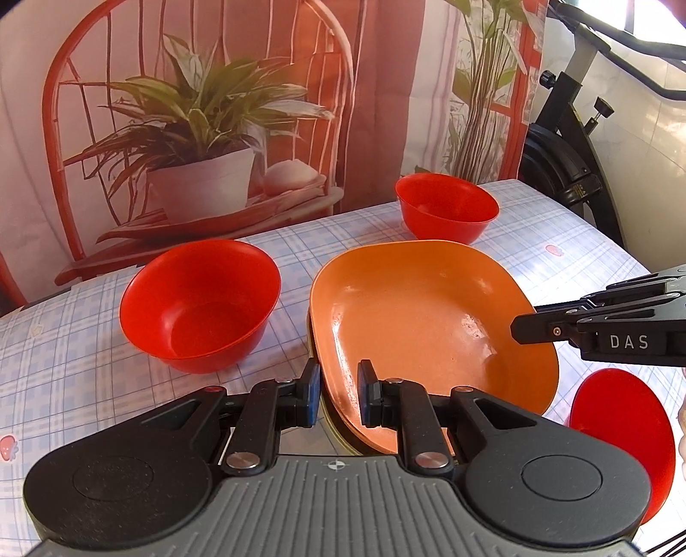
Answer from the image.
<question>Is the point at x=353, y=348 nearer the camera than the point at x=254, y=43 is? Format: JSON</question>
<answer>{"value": true}</answer>
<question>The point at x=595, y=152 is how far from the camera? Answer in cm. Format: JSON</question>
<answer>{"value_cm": 57.7}</answer>
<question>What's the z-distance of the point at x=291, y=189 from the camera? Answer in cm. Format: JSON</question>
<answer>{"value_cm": 47.3}</answer>
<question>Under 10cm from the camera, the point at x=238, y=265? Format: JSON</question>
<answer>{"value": false}</answer>
